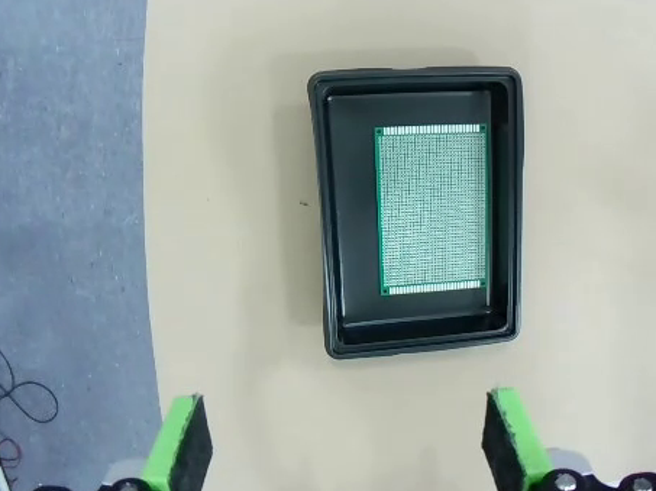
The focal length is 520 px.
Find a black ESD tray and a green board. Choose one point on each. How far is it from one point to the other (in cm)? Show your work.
Black ESD tray: at (367, 323), depth ≈ 37.6 cm
Green board: at (430, 167), depth ≈ 35.3 cm
Difference in the image plane ≈ 11.9 cm
Depth difference = 37.6 - 35.3 = 2.3 cm
Total distance = √(difference in the image plane² + depth difference²) = √(11.9² + 2.3²) = 12.1 cm
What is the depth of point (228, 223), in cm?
35.4
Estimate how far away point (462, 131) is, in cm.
34.8
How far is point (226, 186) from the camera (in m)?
0.348
